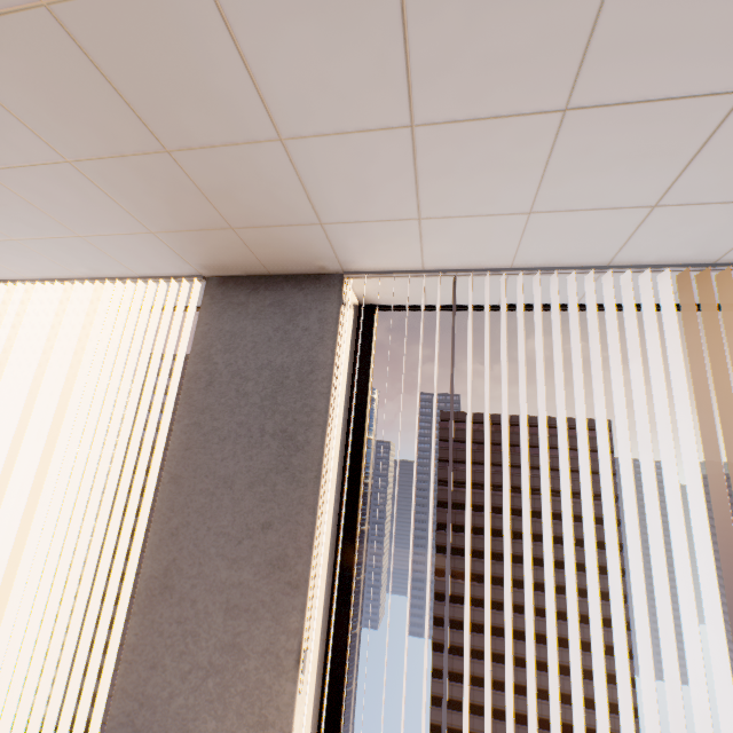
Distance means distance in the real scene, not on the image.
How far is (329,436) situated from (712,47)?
206 cm

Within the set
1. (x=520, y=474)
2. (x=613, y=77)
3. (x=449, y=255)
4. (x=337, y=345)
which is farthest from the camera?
(x=520, y=474)

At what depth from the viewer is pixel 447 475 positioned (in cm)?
5519

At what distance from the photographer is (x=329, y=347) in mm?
2219

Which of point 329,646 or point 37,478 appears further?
point 37,478

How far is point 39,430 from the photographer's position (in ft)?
257

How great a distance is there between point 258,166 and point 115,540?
82612mm

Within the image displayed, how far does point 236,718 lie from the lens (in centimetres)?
176

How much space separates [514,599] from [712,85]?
60914 millimetres

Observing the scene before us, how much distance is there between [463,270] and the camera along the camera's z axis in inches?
85.4

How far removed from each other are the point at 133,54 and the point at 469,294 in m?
2.01

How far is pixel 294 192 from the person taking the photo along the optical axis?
168cm

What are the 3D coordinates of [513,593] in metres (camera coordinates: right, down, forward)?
(19.85, 30.67, 49.44)

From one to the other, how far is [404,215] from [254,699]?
2445 mm

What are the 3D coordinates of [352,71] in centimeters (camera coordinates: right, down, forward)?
(-4, -92, 114)

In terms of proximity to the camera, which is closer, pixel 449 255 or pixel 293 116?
pixel 293 116

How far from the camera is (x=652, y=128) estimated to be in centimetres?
124

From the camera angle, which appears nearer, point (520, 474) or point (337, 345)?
point (337, 345)

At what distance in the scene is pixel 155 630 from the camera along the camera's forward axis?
6.40 ft

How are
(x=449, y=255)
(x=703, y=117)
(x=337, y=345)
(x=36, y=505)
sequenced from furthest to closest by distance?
(x=36, y=505) > (x=337, y=345) > (x=449, y=255) > (x=703, y=117)

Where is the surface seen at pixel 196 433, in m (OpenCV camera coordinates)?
(-1.03, 0.41, 2.23)

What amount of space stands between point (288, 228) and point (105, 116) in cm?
82

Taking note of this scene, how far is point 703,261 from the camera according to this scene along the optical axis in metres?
1.91
